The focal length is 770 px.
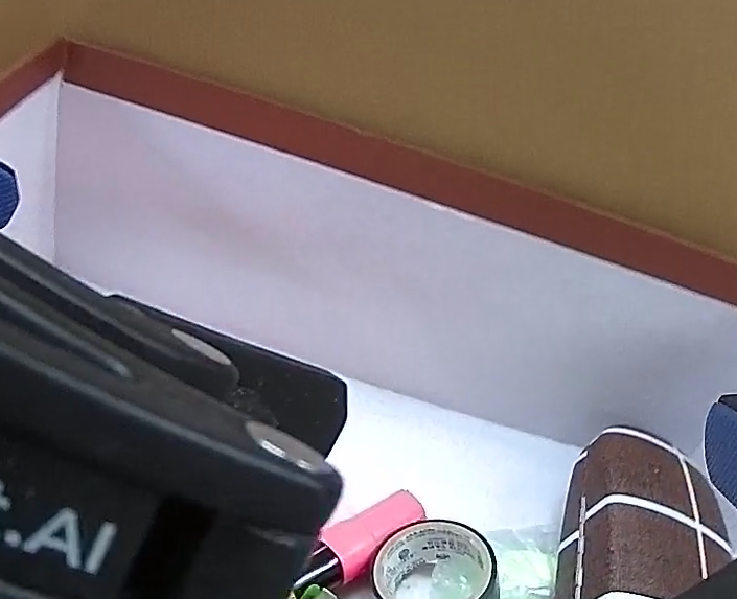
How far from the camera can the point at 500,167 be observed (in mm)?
306

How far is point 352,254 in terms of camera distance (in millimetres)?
318

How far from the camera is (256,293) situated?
330mm

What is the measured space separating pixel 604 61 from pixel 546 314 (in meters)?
0.11

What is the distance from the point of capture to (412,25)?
0.916 ft

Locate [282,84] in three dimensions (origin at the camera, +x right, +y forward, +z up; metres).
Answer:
(-0.034, 0.297, 0.083)

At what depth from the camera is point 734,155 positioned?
0.29 meters

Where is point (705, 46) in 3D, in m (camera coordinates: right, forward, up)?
(0.128, 0.268, 0.096)

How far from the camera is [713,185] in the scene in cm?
30.1

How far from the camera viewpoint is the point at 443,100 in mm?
294

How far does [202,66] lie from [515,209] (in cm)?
13.7

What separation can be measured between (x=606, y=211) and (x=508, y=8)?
90mm

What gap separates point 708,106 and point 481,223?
10.3 centimetres

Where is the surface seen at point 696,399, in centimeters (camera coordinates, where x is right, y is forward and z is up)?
(14.6, 32.9, -4.8)

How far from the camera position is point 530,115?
0.29 metres

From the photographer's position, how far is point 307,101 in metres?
0.30

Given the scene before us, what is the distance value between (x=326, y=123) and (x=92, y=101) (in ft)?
0.32

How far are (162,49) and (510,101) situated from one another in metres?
0.14
